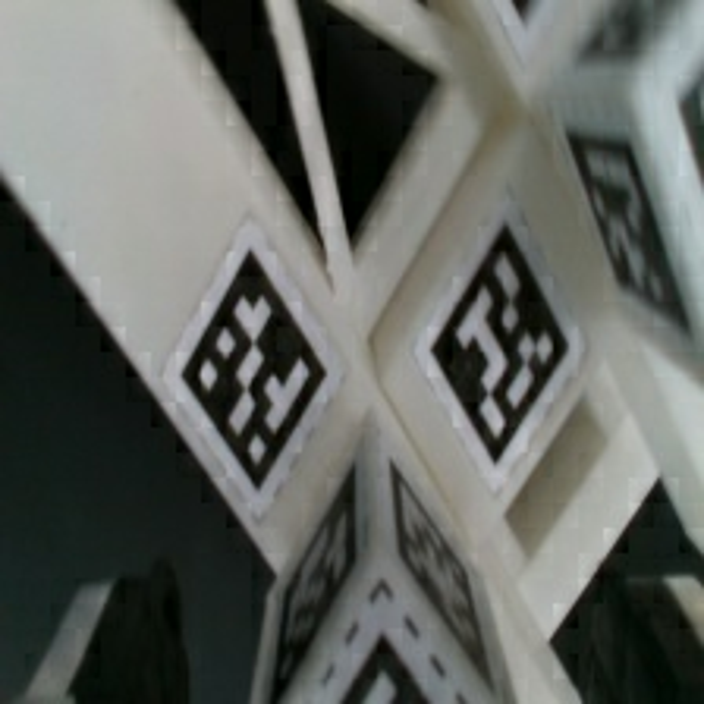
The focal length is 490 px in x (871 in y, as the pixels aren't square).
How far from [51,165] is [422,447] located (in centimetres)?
7.7

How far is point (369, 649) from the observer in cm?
6.8

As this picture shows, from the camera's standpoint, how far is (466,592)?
0.295ft

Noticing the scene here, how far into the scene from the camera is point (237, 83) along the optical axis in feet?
0.594

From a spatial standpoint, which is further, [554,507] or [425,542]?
[554,507]

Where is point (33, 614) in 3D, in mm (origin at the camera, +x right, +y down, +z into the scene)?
(-137, 64, 210)

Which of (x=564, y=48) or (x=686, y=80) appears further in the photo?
(x=564, y=48)

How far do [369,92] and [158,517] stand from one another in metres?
0.128

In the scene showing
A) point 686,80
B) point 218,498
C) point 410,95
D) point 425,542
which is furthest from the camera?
point 218,498

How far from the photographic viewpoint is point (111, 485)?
0.203m

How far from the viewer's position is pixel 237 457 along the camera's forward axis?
10.1 centimetres

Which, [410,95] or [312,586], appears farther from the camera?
[410,95]

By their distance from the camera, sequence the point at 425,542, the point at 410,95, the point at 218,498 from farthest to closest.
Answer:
1. the point at 218,498
2. the point at 410,95
3. the point at 425,542

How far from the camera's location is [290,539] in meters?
0.105

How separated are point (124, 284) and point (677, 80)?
91 millimetres

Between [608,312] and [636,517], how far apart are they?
136 millimetres

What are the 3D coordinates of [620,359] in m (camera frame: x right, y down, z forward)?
(0.058, 0.002, 0.109)

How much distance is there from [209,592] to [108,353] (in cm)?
6.8

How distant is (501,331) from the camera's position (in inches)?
3.99

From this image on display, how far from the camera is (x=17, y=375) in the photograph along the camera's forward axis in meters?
0.196

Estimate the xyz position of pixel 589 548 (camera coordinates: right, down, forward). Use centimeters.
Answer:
(9.2, 4.5, 19.6)

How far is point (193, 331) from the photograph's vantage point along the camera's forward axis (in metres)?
0.097
